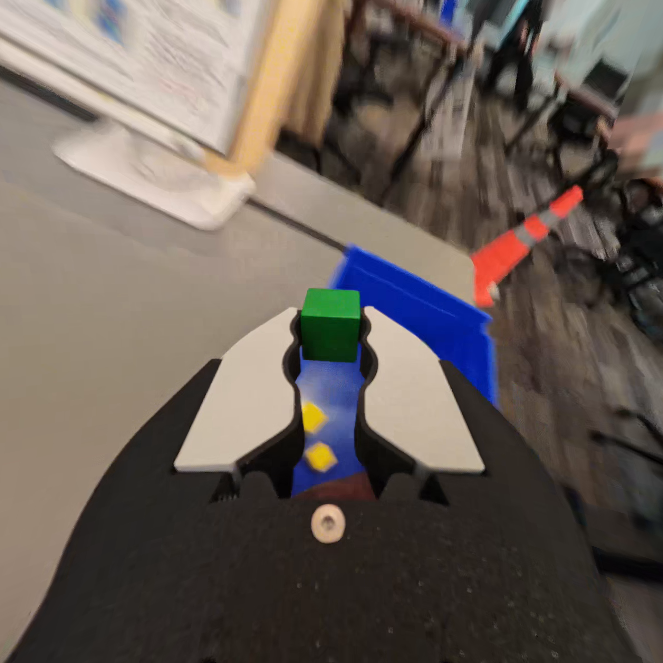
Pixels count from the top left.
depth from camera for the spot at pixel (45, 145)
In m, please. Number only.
0.385
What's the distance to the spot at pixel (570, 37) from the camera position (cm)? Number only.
423.8
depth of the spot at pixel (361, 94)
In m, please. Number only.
1.363
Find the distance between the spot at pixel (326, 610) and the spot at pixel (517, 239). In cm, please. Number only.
179.4
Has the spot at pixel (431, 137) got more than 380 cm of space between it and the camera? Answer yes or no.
No
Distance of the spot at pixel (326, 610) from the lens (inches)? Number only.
1.6
